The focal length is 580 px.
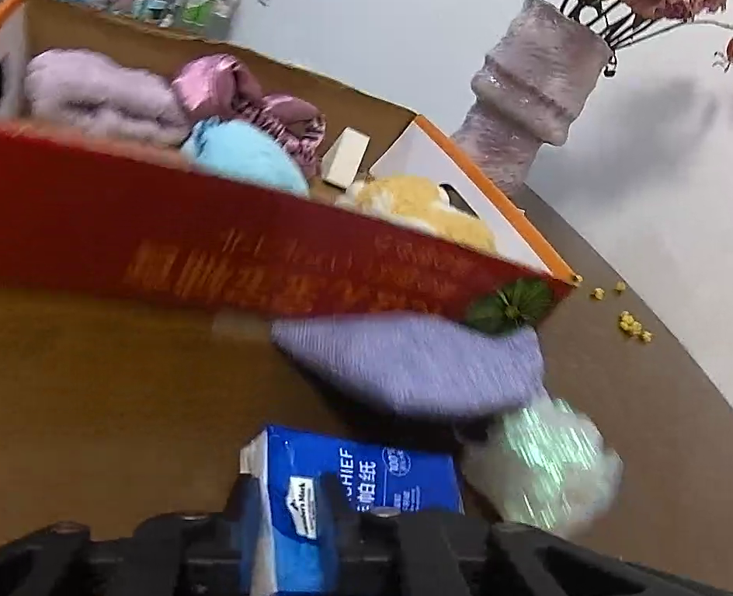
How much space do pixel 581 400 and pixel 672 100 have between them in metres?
0.571

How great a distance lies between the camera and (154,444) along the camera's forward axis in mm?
182

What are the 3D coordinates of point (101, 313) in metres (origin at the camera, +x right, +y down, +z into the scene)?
(-0.105, 0.005, 0.215)

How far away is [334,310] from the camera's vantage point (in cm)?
26.9

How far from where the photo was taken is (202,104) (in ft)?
1.122

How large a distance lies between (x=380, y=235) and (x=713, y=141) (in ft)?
2.182

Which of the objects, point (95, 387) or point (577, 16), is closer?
point (95, 387)

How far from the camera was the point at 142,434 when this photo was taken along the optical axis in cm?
18.2

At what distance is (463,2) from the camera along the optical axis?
106.4 centimetres

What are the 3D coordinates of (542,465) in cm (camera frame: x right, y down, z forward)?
(6.9, 6.2, 21.1)

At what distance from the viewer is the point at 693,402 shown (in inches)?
21.03

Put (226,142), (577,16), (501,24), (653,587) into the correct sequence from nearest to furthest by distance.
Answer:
(653,587) < (226,142) < (577,16) < (501,24)

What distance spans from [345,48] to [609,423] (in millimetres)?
1228

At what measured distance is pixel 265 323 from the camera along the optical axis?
26.2 centimetres

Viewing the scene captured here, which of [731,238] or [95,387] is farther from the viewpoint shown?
[731,238]

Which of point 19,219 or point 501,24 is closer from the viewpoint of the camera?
point 19,219

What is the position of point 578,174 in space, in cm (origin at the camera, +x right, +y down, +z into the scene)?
(33.0, -19.3, 84.7)

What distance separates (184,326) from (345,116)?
27.7cm

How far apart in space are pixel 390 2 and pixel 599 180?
2.353 ft

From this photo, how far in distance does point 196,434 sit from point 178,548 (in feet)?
0.376

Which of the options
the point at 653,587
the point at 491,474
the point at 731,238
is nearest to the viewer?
the point at 653,587

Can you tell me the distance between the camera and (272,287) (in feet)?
0.808

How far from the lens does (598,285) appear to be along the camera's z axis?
65.2 centimetres
